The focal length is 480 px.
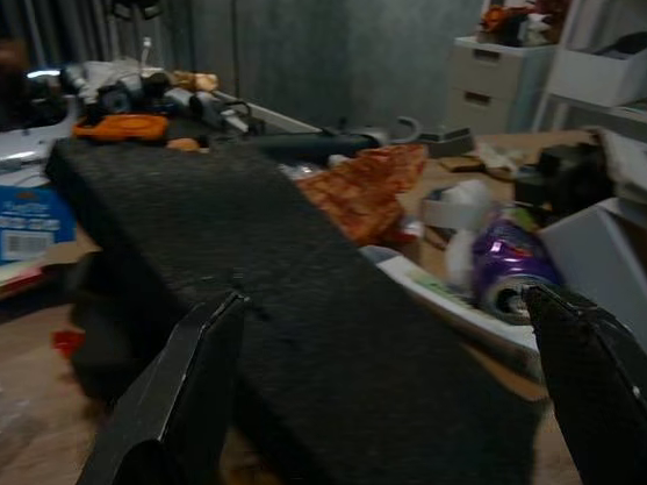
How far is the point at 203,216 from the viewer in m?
0.220

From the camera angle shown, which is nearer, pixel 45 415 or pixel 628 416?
pixel 628 416

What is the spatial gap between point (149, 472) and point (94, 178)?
15.6cm

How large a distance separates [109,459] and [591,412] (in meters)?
0.077

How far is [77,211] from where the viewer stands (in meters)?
0.206

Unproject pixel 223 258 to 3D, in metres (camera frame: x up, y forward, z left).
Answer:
(-0.007, 0.206, 0.043)

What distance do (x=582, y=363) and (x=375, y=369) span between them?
13.0 cm

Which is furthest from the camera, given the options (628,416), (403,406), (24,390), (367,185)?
(367,185)

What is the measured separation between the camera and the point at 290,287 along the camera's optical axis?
0.711 feet

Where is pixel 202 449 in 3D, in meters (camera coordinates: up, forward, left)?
(-0.034, 0.078, 0.020)

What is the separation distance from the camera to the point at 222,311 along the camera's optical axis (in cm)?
9.4

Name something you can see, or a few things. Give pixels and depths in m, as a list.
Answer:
- can (505, 275): 0.335 m

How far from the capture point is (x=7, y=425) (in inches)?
9.39

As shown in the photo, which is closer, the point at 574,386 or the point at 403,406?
the point at 574,386

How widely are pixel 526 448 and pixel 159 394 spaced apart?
0.204 metres

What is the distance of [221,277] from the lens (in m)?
0.196

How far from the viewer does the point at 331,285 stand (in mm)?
237

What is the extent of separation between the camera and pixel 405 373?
0.707 feet
